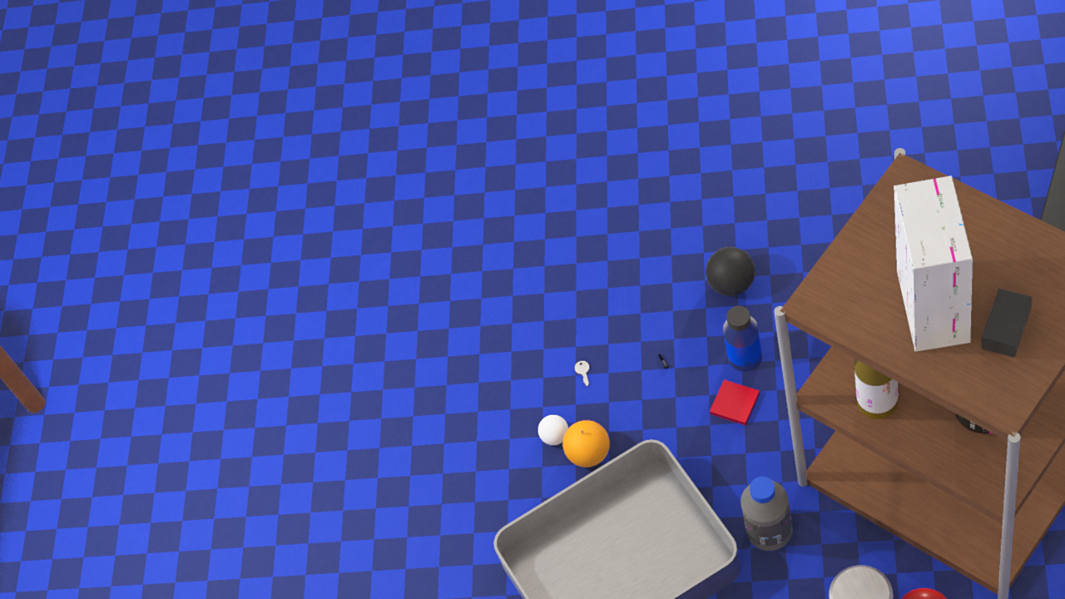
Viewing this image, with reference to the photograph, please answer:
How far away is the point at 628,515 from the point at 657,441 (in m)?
0.104

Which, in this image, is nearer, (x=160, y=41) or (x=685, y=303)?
(x=685, y=303)

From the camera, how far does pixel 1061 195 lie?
263.8 centimetres

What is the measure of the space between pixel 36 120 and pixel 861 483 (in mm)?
1414

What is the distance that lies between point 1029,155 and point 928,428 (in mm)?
597

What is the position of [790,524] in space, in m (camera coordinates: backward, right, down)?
(-2.438, 0.321, 0.280)

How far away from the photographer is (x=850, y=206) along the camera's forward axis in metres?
2.700

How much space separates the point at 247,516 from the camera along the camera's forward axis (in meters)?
2.618

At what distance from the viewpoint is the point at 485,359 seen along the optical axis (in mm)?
2677

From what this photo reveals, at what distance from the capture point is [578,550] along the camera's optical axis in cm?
250.4

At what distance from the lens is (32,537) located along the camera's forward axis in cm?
265.9

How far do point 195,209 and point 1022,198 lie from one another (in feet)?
3.898

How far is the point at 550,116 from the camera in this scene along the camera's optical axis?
2.871 metres

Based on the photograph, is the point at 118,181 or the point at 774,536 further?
the point at 118,181

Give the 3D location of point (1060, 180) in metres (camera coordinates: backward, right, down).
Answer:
(-2.651, 0.714, -0.160)

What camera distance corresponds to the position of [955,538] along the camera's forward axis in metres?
2.408

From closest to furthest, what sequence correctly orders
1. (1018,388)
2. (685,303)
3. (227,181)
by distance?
(1018,388), (685,303), (227,181)
